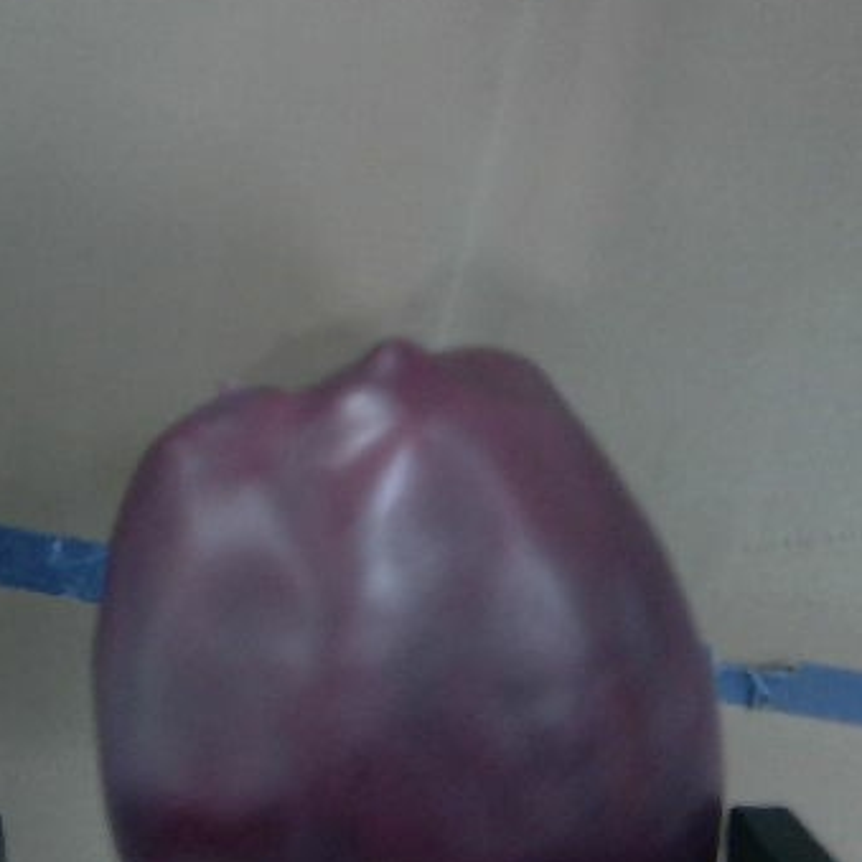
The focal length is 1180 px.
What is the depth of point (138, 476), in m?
0.175
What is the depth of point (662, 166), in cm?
17.7
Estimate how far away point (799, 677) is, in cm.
20.1
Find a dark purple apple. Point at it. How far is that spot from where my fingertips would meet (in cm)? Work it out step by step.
Where the fingertips would meet: pixel (357, 837), depth ≈ 16.0 cm
Dark purple apple: pixel (408, 703), depth ≈ 14.4 cm
Ahead = object depth - fingertip depth = 14.4 - 16.0 = -1.6 cm
Right of the fingertips ≈ 0.5 cm
Down from the fingertips ≈ -2.2 cm
Total distance = √(ahead² + right² + down²) = √((-1.6)² + 0.5² + (-2.2)²) = 2.8 cm
